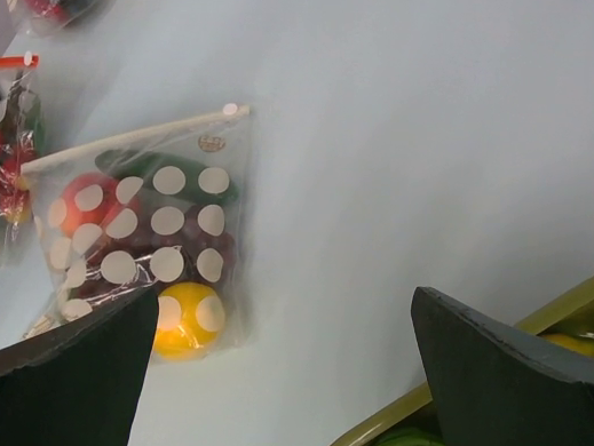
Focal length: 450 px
How far does the spot at pixel (329,181) sit from the fake food near (184,321)?
A: 8.0 inches B: 3.8 inches
A
How far does the spot at pixel (332,401) sit from the spot at pixel (57,351)?
A: 13.8 inches B: 23.3 inches
A
How far does the spot at pixel (364,348) sit from the spot at pixel (149,80)?
A: 16.4 inches B: 34.0 inches
A
How far does the spot at pixel (544,47) sit from the spot at pixel (253,213)?
A: 13.3 inches B: 25.4 inches
A
I'd like the distance from the camera to the fake food near (184,321).
A: 4.6 inches B: 15.0 inches C: 8.3 inches D: 2.6 inches
B
For this image, determine the depth of the spot at pixel (253,213).
A: 35.0 inches B: 18.8 inches
B
What's the depth to the spot at pixel (329,181)?
A: 35.0 inches B: 18.3 inches C: 9.6 inches D: 5.0 inches
B
What depth would a depth sensor at the camera report for the spot at pixel (544,47)?
A: 17.3 inches B: 28.7 inches
A
